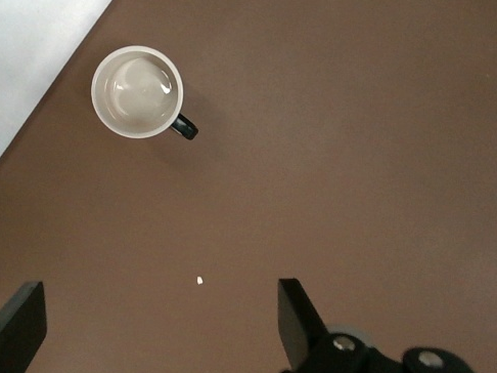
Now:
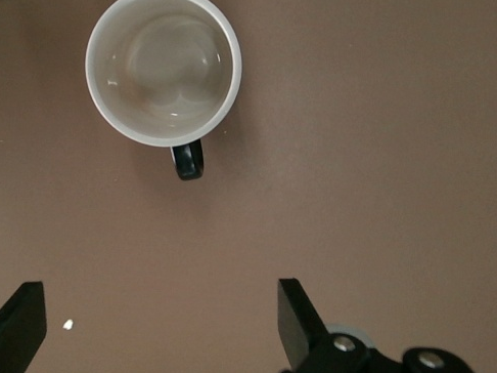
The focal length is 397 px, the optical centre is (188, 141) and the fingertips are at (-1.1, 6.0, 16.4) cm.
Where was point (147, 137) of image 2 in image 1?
[154, 130]
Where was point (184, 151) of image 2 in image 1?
[178, 123]
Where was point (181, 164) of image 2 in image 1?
[183, 131]
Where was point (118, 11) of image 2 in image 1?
[96, 84]
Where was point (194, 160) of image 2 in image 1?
[188, 124]
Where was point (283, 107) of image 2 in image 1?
[212, 65]
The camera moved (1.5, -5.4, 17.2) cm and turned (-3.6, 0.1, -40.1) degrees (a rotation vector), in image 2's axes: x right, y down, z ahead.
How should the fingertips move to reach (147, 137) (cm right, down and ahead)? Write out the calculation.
In image 1: (154, 130)
Lens distortion: small
Without the rotation = (154, 130) rotated by (3.6, -0.1, 40.1) degrees = (177, 87)
Disparity in y = 87 - 137 = -50 px
Pixels from centre = 87 - 141 = -54 px
Depth = (focal length * move down - pixels from centre * move ahead) / disparity = (397 * (-5.4) - (-54) * 17.2) / (-50) = (-2143.8 - (-928.8)) / (-50) = -1215 / (-50) = 24.3 cm
Right of the camera = (x - centre x) * depth / focal length = (147 - 188) * 24.3 / 397 = -2.5 cm
Down from the camera = (y - centre y) * depth / focal length = (137 - 141) * 24.3 / 397 = -0.2 cm
From the fingertips = (right, down, depth) - fingertips = (-2.5, -0.2, 24.3) - (-1.1, 6.0, 16.4) = (-1.4, -6.2, 7.9) cm
Between the fingers? no
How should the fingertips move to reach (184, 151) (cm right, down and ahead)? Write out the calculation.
In image 1: (178, 123)
Lens distortion: small
Without the rotation = (178, 123) rotated by (3.6, -0.1, 40.1) degrees = (200, 97)
Disparity in y = 97 - 151 = -54 px
Pixels from centre = 97 - 141 = -44 px
Depth = (focal length * move down - pixels from centre * move ahead) / disparity = (397 * (-5.4) - (-44) * 17.2) / (-54) = (-2143.8 - (-756.8)) / (-54) = -1387 / (-54) = 25.7 cm
Right of the camera = (x - centre x) * depth / focal length = (184 - 188) * 25.7 / 397 = -0.3 cm
Down from the camera = (y - centre y) * depth / focal length = (151 - 141) * 25.7 / 397 = 0.6 cm
From the fingertips = (right, down, depth) - fingertips = (-0.3, 0.6, 25.7) - (-1.1, 6.0, 16.4) = (0.8, -5.4, 9.3) cm
Between the fingers? no
